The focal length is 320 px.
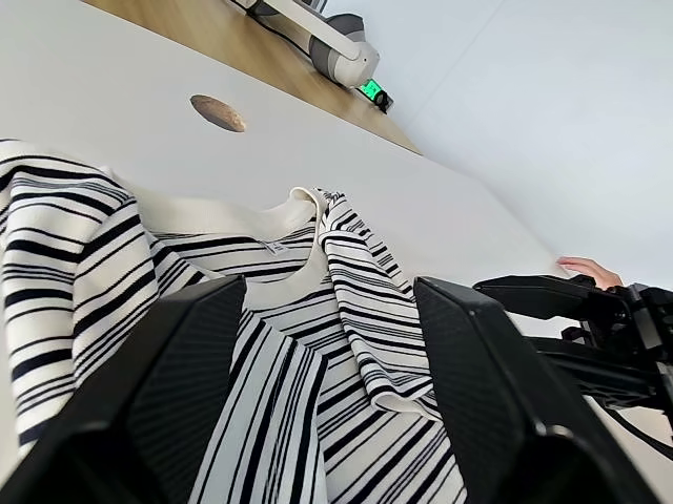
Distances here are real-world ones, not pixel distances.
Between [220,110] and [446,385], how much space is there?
30.2 centimetres

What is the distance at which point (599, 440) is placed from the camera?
0.045m

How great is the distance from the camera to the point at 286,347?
0.492ft

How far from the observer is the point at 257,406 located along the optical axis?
5.05 inches

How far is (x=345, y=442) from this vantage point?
148 millimetres

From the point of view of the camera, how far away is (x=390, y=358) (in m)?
0.198

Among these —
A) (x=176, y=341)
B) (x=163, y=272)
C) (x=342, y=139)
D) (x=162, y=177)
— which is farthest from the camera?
(x=342, y=139)

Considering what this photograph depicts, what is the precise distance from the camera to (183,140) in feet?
0.748

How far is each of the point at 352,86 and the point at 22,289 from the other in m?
0.686

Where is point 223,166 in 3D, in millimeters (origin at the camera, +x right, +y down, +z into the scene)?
(-88, -77, 236)

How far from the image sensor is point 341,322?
0.195m

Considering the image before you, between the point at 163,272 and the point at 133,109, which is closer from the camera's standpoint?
the point at 163,272

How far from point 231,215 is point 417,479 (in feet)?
0.555

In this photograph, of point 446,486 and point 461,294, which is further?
point 446,486

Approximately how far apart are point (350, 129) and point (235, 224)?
0.353 m

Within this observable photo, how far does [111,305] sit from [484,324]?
117mm

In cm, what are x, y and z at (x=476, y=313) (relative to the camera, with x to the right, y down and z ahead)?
(2.8, 0.9, 6.7)

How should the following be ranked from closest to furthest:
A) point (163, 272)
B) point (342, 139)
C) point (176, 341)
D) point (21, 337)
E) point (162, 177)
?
1. point (176, 341)
2. point (21, 337)
3. point (163, 272)
4. point (162, 177)
5. point (342, 139)

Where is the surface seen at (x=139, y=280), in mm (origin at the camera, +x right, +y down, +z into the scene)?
(-74, 4, 117)

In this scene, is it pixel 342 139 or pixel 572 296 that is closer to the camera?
pixel 572 296

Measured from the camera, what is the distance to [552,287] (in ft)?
0.596

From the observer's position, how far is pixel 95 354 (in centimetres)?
10.1

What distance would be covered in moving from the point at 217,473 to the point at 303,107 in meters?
0.419
